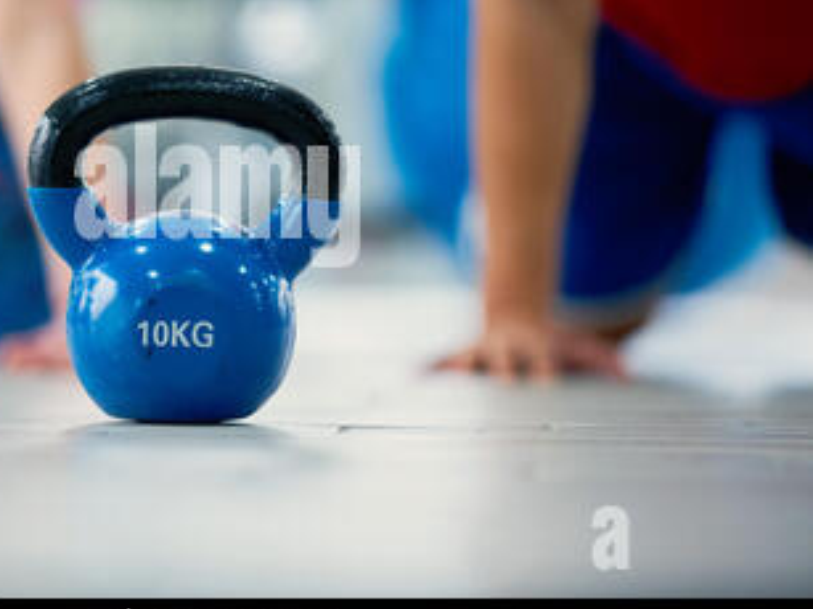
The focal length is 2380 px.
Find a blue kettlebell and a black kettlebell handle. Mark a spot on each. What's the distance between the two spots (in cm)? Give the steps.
Blue kettlebell: pixel (181, 266), depth ≈ 163.5 cm
Black kettlebell handle: pixel (181, 104), depth ≈ 166.3 cm
Difference across the image ≈ 11.2 cm
Depth difference = 166.3 − 163.5 = 2.8 cm
Straight-line distance = √(difference across the image² + depth difference²) = √(11.2² + 2.8²) = 11.5 cm
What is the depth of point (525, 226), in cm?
205.0
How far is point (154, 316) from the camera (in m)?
1.63
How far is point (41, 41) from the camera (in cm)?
211.3
